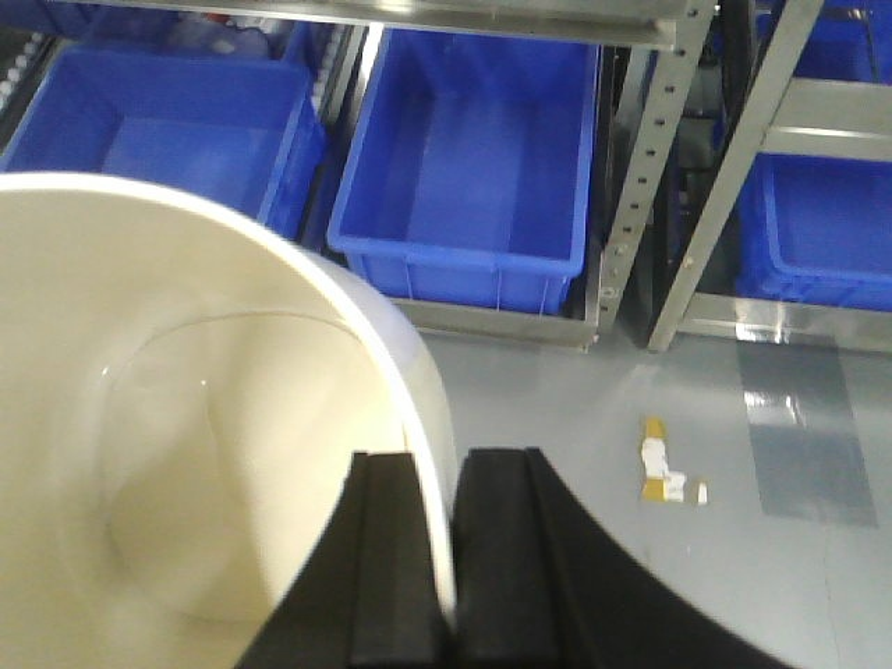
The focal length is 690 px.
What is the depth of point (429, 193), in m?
1.22
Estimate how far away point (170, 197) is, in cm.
10.6
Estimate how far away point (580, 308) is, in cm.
105.1
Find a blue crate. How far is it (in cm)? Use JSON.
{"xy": [463, 201], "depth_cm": 121.5}
